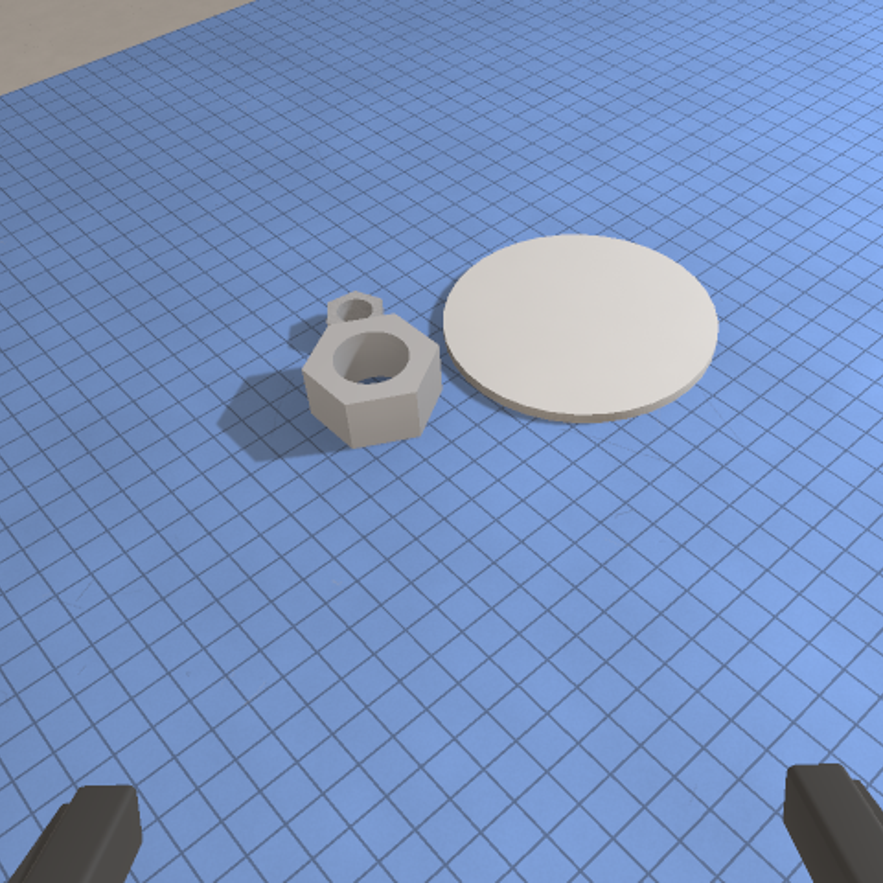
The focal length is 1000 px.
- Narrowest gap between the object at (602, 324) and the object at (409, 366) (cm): 0.9
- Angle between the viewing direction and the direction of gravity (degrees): 43
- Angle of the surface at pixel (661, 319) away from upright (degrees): 90
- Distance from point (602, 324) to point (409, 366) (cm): 7.7
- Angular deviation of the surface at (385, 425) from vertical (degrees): 0
